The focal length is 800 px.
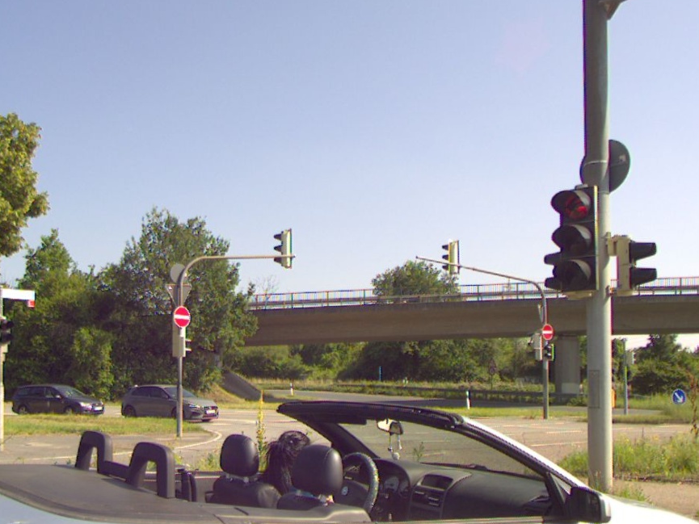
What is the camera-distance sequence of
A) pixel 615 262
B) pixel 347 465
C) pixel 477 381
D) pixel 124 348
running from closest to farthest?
pixel 347 465
pixel 615 262
pixel 124 348
pixel 477 381

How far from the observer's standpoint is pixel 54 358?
153 ft

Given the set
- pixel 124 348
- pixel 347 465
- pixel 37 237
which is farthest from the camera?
pixel 37 237

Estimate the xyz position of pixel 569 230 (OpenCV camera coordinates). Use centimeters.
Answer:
(235, -30, 948)

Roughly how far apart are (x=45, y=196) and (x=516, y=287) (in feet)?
132

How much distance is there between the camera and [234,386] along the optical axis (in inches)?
2273

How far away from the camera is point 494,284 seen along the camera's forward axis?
5681cm

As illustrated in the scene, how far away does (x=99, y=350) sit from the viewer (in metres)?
45.4

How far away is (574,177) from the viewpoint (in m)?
10.0

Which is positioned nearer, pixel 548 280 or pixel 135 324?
pixel 548 280

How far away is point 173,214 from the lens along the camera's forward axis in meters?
48.6

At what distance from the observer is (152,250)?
154ft

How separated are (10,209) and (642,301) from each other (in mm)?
47837

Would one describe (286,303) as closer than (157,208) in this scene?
No

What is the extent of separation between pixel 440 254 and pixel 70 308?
26721mm

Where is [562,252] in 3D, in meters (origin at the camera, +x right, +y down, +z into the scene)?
(2.29, -0.07, 9.51)

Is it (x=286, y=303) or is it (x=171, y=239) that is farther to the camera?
(x=286, y=303)

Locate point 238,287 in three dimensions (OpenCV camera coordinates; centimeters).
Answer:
(-708, 153, 5048)

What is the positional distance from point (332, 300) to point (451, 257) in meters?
25.0

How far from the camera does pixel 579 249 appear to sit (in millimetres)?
9428

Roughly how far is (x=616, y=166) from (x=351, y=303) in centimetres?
4582

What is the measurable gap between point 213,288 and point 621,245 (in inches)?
1617

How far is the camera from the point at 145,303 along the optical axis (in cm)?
4989
